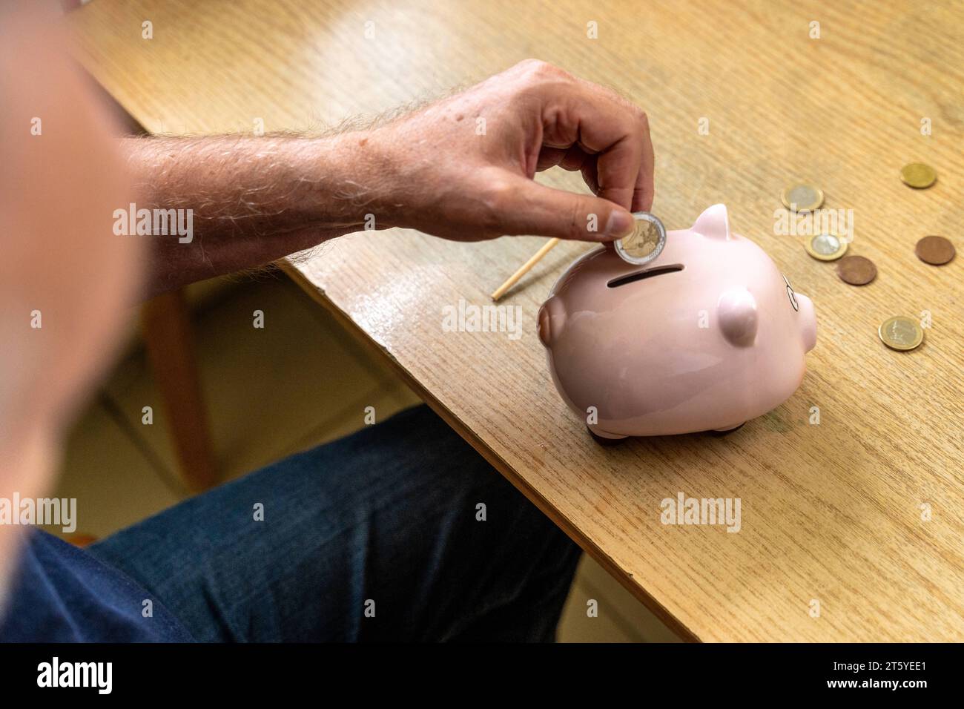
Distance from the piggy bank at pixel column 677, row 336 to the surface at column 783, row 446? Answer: 97 millimeters.
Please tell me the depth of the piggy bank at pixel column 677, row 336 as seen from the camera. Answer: 658 millimeters.
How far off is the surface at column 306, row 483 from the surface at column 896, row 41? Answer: 457 millimeters.
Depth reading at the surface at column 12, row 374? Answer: 449 millimeters.
